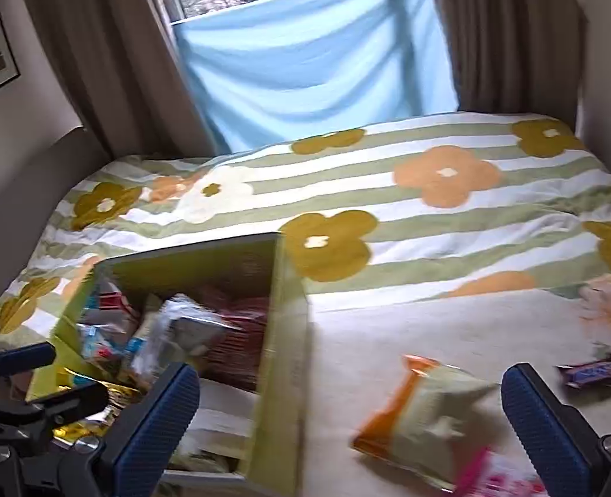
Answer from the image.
Q1. the depth at the surface at (444, 172) (cm)? Leave out the unit.
A1. 90.2

Q2. I'm trying to figure out if the surface at (606, 403) or the surface at (307, 186) is closer to the camera. Which?
A2. surface at (606, 403)

Q3. What's the range from the camera to the surface at (153, 109) (cm)? Leave out the unit.
A3. 144.4

Q4. Compare the depth of the surface at (304, 29) and the surface at (90, 453); which is closer to the camera?
A4. surface at (90, 453)

Q5. Does the gap between the lens and the surface at (129, 462) exceed 15 centimetres?
A5. Nope.

Q6. Quick check: how far is the surface at (444, 172) from the surface at (129, 462) (cm)? Leave out the unit.
A6. 96.5

Q7. Find the real distance, not the image one, between the surface at (606, 403) and the surface at (304, 29). Report lengths in cm. Leave out the unit.
A7. 148.5

